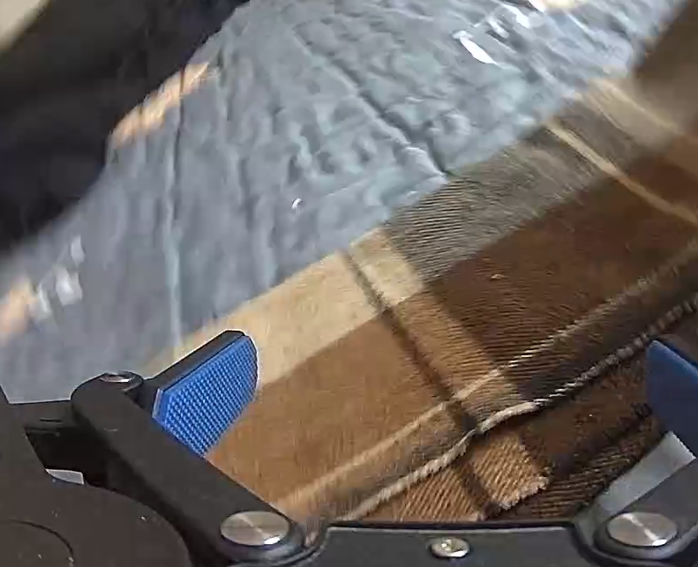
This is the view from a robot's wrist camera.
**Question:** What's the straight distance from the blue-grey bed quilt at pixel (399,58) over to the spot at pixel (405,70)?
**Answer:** 0.035 m

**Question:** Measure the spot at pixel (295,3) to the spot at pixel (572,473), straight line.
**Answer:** 0.951 m

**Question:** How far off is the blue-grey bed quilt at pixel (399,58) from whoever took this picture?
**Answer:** 0.582 m

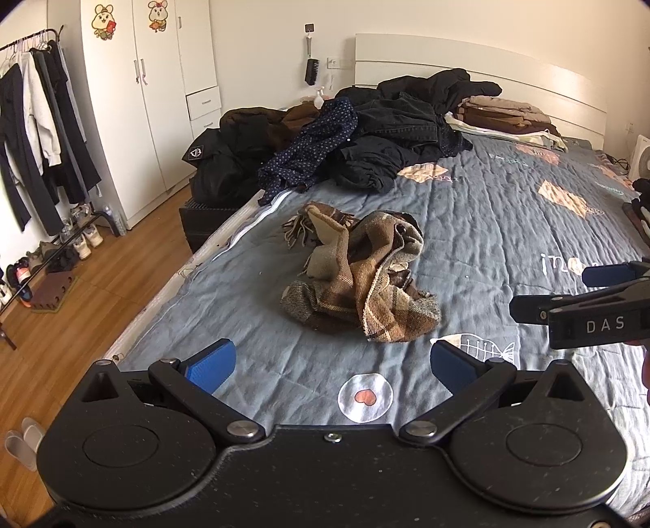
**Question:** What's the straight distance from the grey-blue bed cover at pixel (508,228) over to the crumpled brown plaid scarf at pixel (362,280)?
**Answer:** 0.468 m

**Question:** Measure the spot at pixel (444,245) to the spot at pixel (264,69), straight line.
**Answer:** 2.045 m

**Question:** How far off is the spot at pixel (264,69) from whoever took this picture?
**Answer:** 1.861 m

